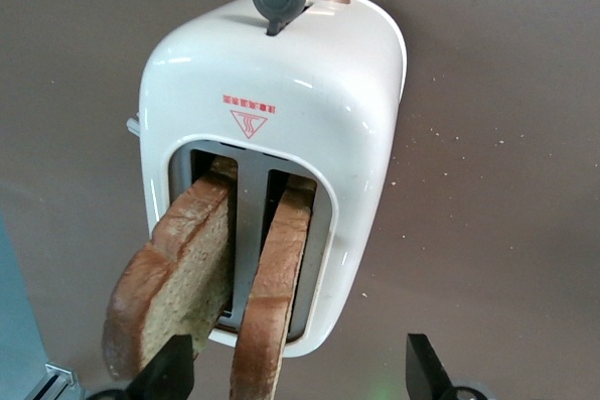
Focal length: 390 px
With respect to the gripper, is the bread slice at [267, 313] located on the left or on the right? left
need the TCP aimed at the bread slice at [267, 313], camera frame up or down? up
